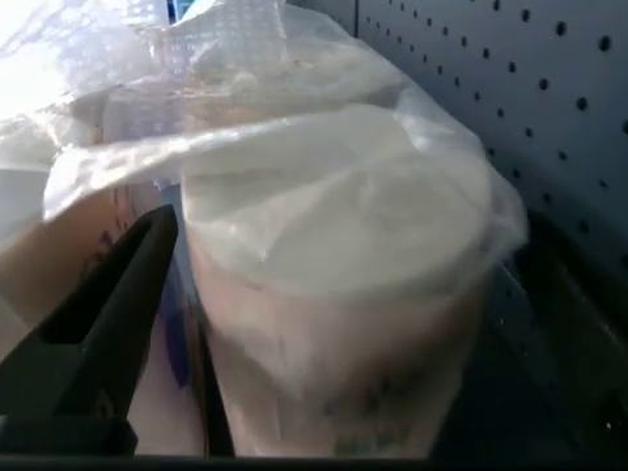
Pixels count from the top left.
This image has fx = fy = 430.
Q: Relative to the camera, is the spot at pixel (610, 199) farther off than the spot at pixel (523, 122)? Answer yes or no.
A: no
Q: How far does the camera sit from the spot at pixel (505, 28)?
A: 0.231m
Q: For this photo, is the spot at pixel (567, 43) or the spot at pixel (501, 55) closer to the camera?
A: the spot at pixel (567, 43)
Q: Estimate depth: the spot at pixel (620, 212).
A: 0.186m
